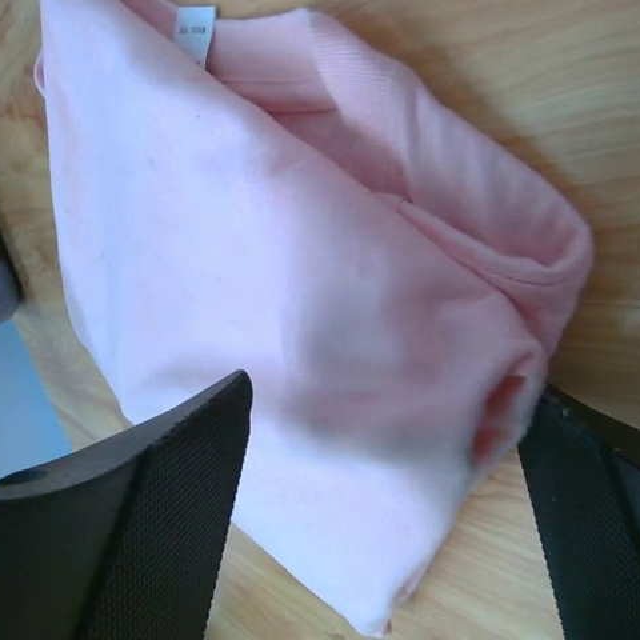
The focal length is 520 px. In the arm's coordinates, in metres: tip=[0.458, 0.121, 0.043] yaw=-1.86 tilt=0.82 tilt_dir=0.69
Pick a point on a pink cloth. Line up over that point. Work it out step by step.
Pink cloth: pixel (278, 214)
Where the gripper would land: (382, 388)
Gap right in the picture ≈ -0.028 m
Gap up in the picture ≈ 0.048 m
Picture right, in the arm's axes = (cos(yaw), sin(yaw)) = (cos(-1.86), sin(-1.86)) = (-0.285, -0.958)
Picture up, in the arm's axes = (-sin(yaw), cos(yaw)) = (0.958, -0.285)
Move = gap right × picture right + gap up × picture up = -0.028 × (-0.285, -0.958) + 0.048 × (0.958, -0.285) = (0.054, 0.013) m
Target = tip + move = (0.458, 0.121) + (0.054, 0.013) = (0.512, 0.134) m
Length of the move = √(0.054² + 0.013²) = 0.056 m
Lined up before the move (within 0.02 m)? 0.056 ≥ 0.02, so no
